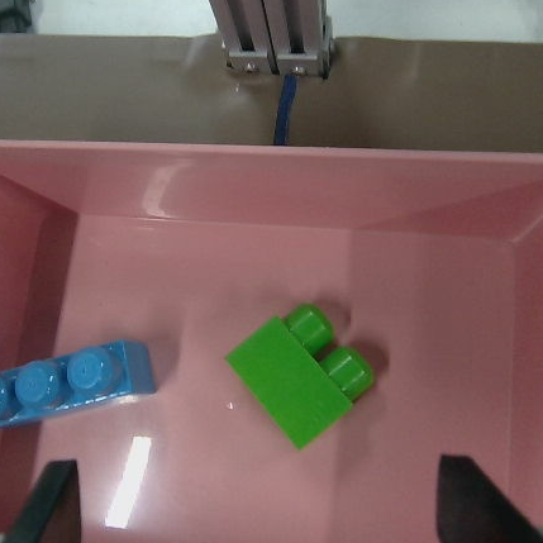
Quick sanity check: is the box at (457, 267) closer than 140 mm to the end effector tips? No.
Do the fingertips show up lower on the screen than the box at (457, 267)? Yes.
